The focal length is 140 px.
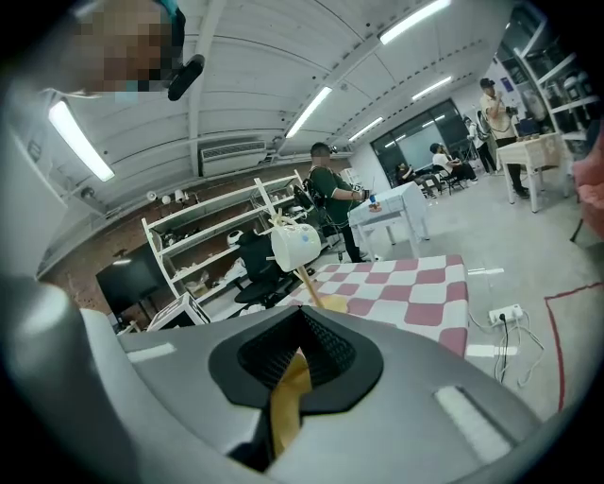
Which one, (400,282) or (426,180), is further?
(426,180)

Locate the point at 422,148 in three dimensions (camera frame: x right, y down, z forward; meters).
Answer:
(4.175, -3.100, 3.600)

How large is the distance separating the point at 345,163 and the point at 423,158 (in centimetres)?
291.0

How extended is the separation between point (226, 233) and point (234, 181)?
1.188 m

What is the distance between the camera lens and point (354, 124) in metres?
3.233

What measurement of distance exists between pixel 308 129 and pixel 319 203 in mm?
2731

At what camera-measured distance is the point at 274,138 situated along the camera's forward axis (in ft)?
8.817

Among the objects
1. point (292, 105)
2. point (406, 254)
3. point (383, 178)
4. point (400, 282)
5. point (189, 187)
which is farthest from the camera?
point (383, 178)

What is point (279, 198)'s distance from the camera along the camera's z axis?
286.5 centimetres

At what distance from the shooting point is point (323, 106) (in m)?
2.307

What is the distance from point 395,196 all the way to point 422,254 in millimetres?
891

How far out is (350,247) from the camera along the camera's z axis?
1.705m

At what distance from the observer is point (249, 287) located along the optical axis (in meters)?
1.750

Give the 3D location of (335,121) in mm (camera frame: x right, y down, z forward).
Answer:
(862, -3029, 3058)

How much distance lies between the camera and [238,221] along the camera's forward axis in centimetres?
256.4

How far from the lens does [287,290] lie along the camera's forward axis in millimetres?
2055

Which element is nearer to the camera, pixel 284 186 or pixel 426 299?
pixel 426 299

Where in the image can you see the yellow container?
(288,403)
